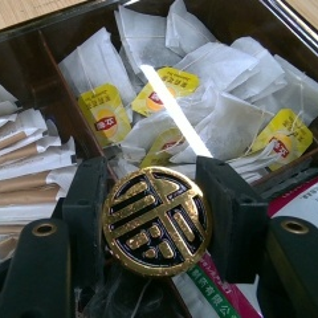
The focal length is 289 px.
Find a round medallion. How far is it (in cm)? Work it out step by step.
Location: (155, 220)
Endpoints: (156, 166), (156, 276)
Size in pixels = 276 - 166 = 110 px
Physical size: about 3.2 cm
Depth = focal length * physical size / size in pixels = 289 * 3.2 / 110 = 8.4 cm
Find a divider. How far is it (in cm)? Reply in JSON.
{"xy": [57, 73], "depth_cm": 15.6}
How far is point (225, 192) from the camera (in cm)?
7.6
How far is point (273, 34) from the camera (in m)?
0.166
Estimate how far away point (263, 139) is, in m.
0.149
